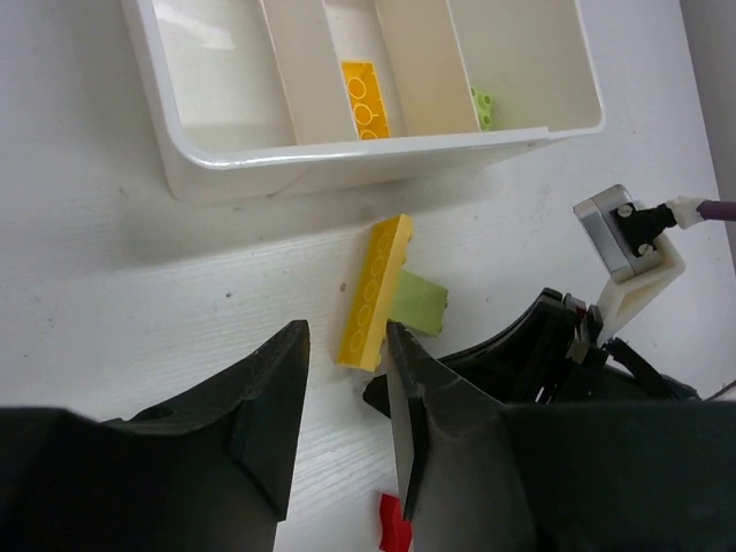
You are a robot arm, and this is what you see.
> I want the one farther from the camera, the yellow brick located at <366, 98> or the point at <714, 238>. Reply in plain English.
Looks like the point at <714, 238>.
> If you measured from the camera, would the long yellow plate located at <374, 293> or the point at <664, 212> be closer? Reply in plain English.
That's the point at <664, 212>.
